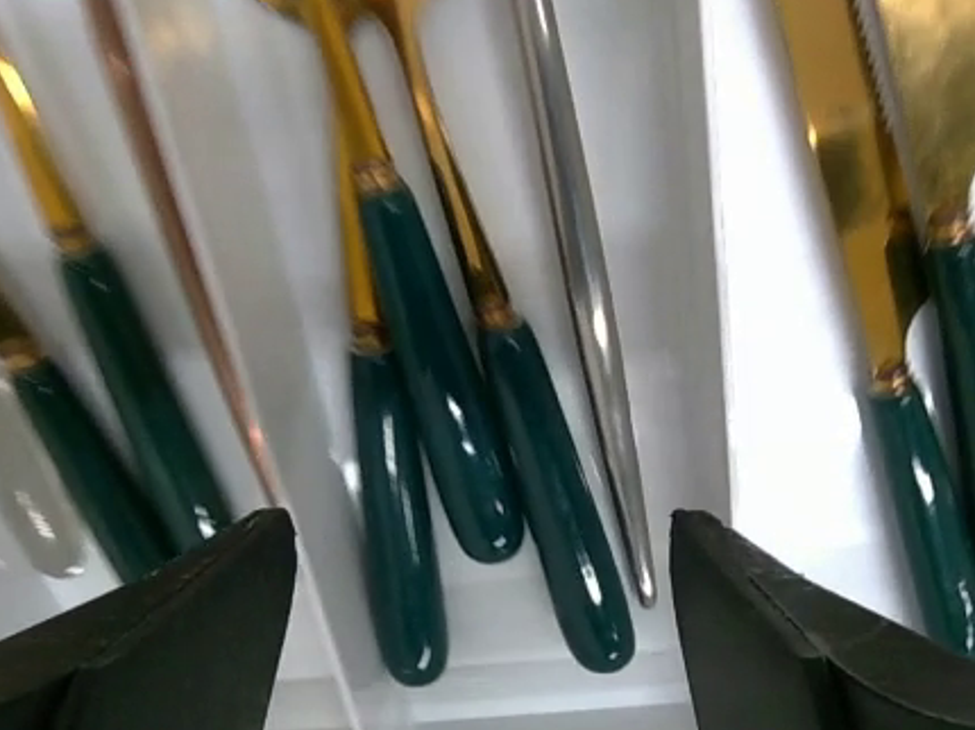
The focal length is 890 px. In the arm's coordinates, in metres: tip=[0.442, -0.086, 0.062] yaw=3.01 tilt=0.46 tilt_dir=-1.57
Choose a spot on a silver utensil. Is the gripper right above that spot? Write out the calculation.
Silver utensil: at (572, 261)
Going straight down, the gripper lands at: (489, 453)
Error right in the image ≈ 0.016 m
Error up in the image ≈ 0.037 m
Image right, in the arm's axes = (cos(yaw), sin(yaw)) = (cos(3.01), sin(3.01)) = (-0.991, 0.131)
Image up, in the arm's axes = (-sin(yaw), cos(yaw)) = (-0.131, -0.991)
Move = error right * image right + error up * image up = 0.016 * (-0.991, 0.131) + 0.037 * (-0.131, -0.991) = (-0.021, -0.035) m
New position = tip + move = (0.442, -0.086) + (-0.021, -0.035) = (0.421, -0.121) m
Distance to move = sqrt((-0.021)^2 + (-0.035)^2) = 0.041 m
Lined up (within 0.02 m)? 0.041 >= 0.02, so no
